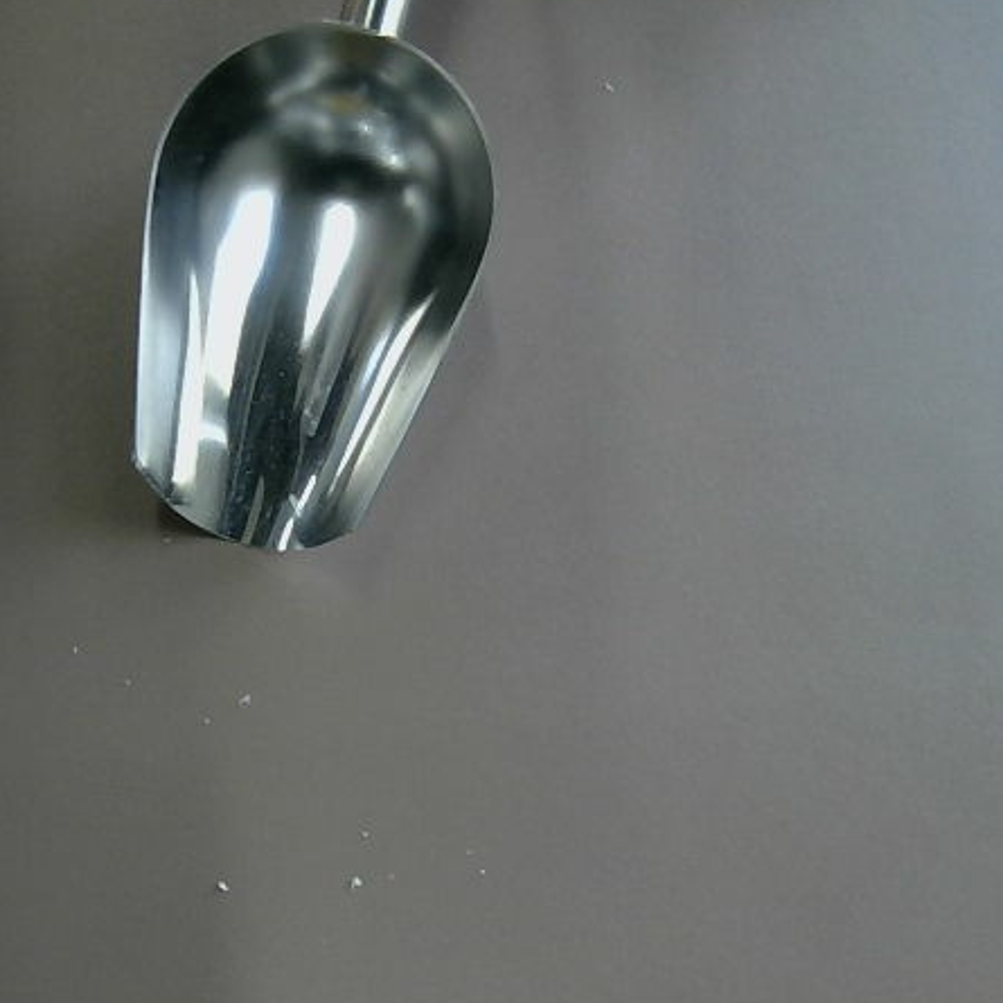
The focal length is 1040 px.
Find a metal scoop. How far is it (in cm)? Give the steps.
Position in the image: (321, 201)
Endpoints: (145, 251), (475, 279)
Size in pixels = sqrt((475 - 145)**2 + (279 - 251)**2) = 331 px
Physical size ~ 9.6 cm
Depth = focal length * physical size / size in pixels = 1040 * 9.6 / 331 = 30.2 cm
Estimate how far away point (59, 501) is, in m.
0.323
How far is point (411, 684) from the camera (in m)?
0.319
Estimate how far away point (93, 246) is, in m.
0.331
